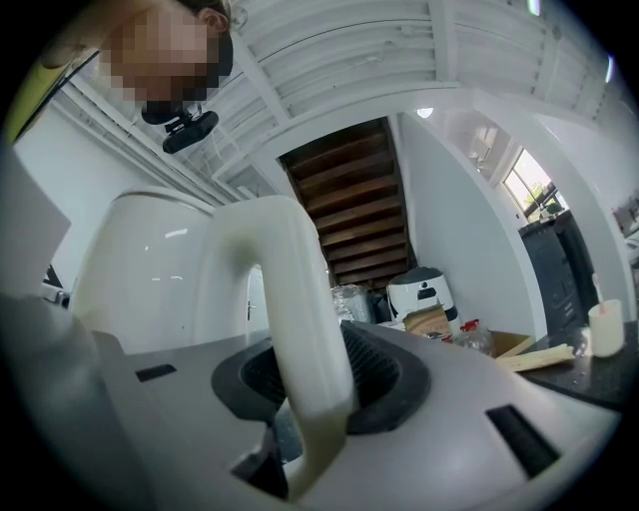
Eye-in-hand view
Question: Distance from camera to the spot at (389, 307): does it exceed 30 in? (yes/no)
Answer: Yes.

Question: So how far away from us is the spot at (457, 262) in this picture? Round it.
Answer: It's about 103 cm away.

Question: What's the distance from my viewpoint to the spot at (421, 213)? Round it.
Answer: The spot at (421, 213) sits about 157 cm away.

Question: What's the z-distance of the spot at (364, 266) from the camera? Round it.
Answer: The depth is 236 cm.

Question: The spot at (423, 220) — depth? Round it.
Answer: Around 157 cm.

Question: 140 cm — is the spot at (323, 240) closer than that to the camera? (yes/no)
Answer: No.

